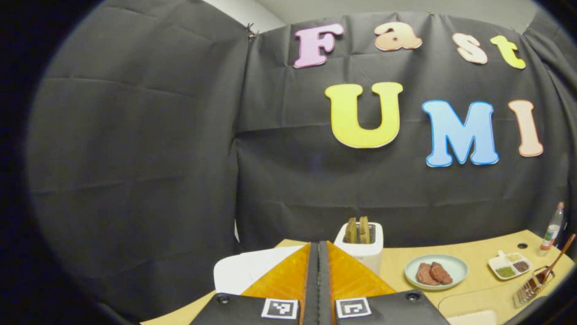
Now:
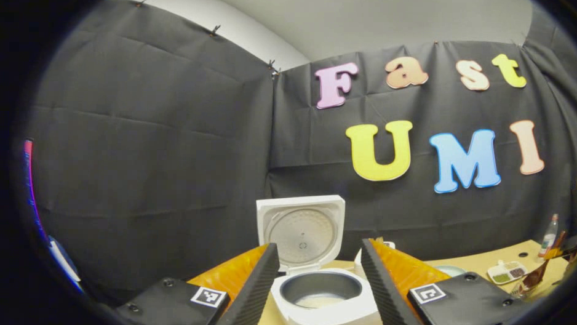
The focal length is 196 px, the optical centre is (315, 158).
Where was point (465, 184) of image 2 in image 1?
[461, 160]
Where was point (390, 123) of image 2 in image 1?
[378, 84]
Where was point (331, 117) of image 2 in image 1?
[310, 77]
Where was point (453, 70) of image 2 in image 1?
[449, 40]
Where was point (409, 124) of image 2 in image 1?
[399, 87]
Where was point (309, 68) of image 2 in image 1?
[290, 29]
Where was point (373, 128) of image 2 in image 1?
[358, 88]
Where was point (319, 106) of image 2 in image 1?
[297, 65]
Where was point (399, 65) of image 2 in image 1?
[390, 29]
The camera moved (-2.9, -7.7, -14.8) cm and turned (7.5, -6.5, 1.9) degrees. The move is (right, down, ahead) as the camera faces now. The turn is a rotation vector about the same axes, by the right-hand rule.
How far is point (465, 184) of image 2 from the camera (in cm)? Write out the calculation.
In image 1: (461, 160)
Lens distortion: too large to triangulate
Estimated depth ≈ 73.4 cm
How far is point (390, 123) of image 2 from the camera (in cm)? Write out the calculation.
In image 1: (378, 84)
Lens distortion: too large to triangulate
Estimated depth ≈ 97.0 cm
